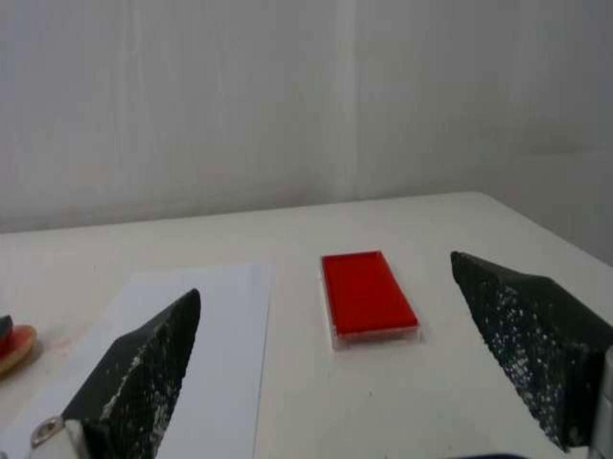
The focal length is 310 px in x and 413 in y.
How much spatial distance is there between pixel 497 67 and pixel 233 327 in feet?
2.08

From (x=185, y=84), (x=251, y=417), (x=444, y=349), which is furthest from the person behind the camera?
(x=185, y=84)

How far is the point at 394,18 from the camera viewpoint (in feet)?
1.93

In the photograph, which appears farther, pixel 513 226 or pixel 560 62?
pixel 560 62

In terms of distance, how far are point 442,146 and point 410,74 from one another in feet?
0.44

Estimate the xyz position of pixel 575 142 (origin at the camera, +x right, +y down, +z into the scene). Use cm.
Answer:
(56.4, -14.1, 64.3)

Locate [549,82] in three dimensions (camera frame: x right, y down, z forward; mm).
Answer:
(496, -229, 624)

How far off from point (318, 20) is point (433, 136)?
0.961 feet

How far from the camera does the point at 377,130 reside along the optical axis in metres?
0.64

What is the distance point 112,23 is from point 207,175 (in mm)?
263

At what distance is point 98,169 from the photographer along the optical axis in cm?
62.6

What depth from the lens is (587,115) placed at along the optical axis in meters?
0.63

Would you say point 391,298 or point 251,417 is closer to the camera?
point 251,417

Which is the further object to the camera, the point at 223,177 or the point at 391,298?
the point at 223,177

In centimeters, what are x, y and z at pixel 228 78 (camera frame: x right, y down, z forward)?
(-15.1, -22.4, 59.9)

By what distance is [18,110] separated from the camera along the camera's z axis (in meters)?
0.59

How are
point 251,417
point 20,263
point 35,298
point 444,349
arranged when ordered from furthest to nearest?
point 20,263
point 35,298
point 444,349
point 251,417

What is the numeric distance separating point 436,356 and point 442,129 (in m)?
0.45

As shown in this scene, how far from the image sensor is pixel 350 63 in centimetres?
60.5

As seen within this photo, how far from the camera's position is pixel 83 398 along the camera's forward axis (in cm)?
7.3

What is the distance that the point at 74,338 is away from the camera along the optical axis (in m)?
0.35

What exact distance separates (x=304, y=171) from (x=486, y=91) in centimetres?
39.5

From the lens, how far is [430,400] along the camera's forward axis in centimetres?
26.9
